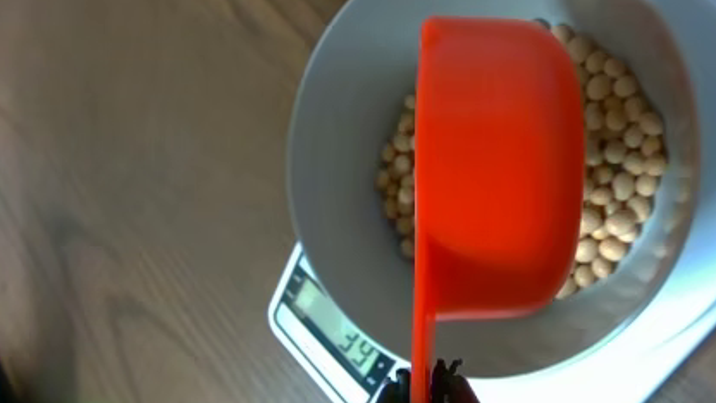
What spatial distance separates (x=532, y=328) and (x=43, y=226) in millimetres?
412

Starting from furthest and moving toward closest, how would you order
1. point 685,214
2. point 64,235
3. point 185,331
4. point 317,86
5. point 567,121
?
point 64,235 > point 185,331 > point 317,86 > point 685,214 > point 567,121

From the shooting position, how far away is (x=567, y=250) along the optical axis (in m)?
0.091

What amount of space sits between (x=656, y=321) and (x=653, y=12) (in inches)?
3.60

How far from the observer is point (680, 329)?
0.156 metres

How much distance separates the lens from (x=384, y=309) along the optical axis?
175mm

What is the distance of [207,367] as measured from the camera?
13.37 inches

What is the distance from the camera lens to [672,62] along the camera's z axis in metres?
0.119

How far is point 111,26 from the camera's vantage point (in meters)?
0.393

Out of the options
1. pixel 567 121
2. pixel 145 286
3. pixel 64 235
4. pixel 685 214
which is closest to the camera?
pixel 567 121

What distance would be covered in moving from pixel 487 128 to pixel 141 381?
357 millimetres

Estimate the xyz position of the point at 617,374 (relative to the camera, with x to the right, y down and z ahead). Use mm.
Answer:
(87, 58, 179)

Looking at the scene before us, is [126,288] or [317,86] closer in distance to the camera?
[317,86]

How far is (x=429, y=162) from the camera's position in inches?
3.51

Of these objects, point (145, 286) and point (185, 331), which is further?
point (145, 286)

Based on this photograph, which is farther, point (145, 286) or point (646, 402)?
point (145, 286)

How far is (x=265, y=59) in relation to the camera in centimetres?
30.7

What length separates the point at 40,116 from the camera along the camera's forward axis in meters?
0.452

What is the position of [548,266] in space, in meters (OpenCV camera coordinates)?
(0.032, 0.011, 0.090)

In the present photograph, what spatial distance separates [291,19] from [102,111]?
17.8cm

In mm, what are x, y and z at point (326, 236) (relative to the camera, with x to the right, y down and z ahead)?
(-10, 12, 183)

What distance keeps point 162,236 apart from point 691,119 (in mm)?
317

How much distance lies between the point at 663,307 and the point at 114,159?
13.84 inches
